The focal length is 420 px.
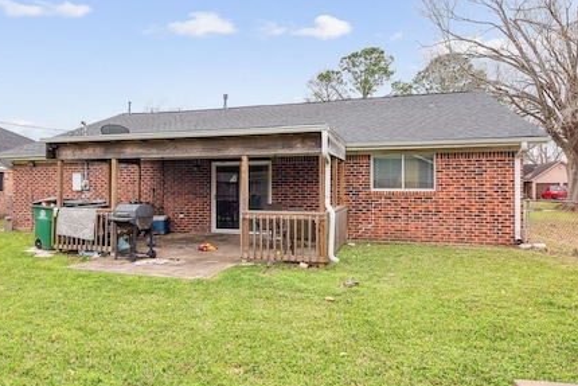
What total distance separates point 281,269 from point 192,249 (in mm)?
2714

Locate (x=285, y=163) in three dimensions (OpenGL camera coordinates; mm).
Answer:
(-114, 783, -11012)

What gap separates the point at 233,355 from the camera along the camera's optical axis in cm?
363

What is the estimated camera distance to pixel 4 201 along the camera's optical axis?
16.5 m

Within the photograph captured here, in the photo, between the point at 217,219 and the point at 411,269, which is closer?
the point at 411,269

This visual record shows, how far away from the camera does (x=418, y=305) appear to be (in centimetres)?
511

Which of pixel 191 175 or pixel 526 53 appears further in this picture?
pixel 526 53

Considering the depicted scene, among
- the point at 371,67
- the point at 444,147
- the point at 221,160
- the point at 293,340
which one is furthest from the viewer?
the point at 371,67

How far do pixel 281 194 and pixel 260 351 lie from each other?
7.47m

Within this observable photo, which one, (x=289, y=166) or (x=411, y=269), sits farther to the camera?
(x=289, y=166)

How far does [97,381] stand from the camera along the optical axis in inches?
123

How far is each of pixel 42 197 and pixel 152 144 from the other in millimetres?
6809

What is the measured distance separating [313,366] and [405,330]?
126cm

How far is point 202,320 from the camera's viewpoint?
4.51 metres

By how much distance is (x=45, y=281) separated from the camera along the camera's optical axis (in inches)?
237

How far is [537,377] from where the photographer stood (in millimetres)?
3407

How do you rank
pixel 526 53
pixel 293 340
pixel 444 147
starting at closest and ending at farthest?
pixel 293 340 < pixel 444 147 < pixel 526 53

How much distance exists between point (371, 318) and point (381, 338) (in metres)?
0.56

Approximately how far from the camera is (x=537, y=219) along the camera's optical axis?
16222 mm

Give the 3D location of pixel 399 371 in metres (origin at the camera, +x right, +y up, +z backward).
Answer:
(0.86, -1.40, -3.41)

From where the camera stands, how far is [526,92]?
22127 millimetres

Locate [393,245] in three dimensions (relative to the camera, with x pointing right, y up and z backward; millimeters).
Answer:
(2306, -1165, -9650)

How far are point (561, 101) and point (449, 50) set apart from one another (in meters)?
5.76
